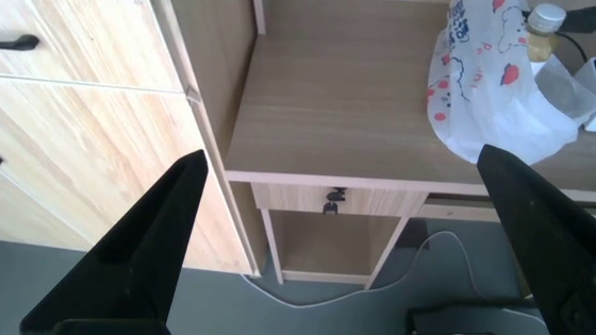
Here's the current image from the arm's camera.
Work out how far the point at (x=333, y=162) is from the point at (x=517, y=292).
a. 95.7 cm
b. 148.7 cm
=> a. 95.7 cm
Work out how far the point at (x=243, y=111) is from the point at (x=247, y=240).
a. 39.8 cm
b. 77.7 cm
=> a. 39.8 cm
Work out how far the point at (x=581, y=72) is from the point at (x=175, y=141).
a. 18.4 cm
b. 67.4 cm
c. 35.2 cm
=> b. 67.4 cm
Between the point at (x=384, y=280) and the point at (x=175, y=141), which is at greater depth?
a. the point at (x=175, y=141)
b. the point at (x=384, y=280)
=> b. the point at (x=384, y=280)
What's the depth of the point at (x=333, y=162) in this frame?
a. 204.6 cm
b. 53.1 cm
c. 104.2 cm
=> b. 53.1 cm
